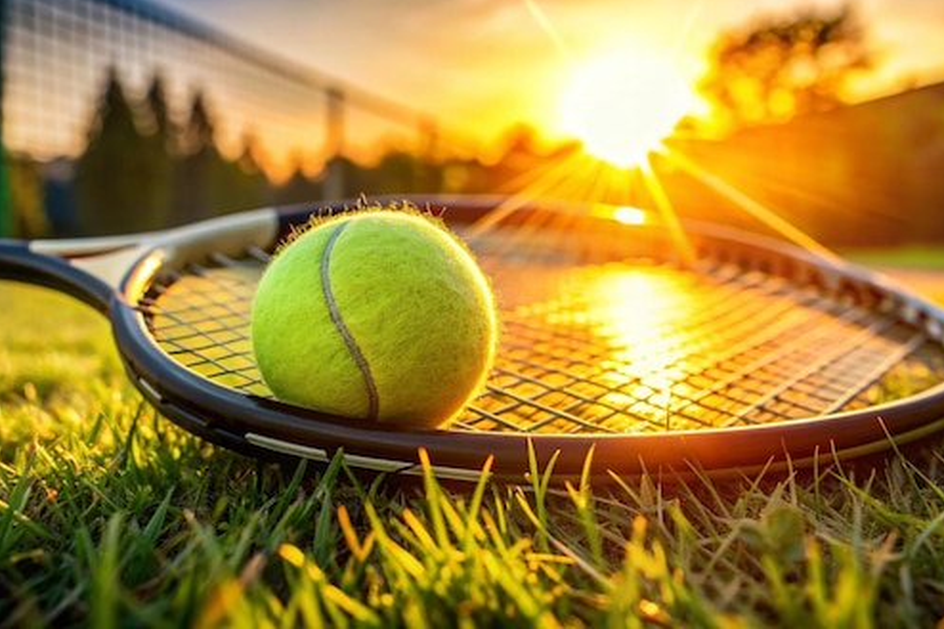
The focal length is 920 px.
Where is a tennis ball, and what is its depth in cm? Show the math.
Location: (375, 320)
Endpoints: (253, 306), (495, 331)
Size in the image = sqrt((495 - 253)^2 + (331 - 306)^2) = 243 px
Physical size ≈ 6.4 cm
Depth = focal length * physical size / size in the image = 920 * 6.4 / 243 = 24.2 cm
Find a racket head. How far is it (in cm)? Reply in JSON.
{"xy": [576, 350], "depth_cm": 34.5}
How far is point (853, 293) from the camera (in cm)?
44.5
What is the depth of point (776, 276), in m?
0.47
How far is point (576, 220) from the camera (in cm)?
49.8
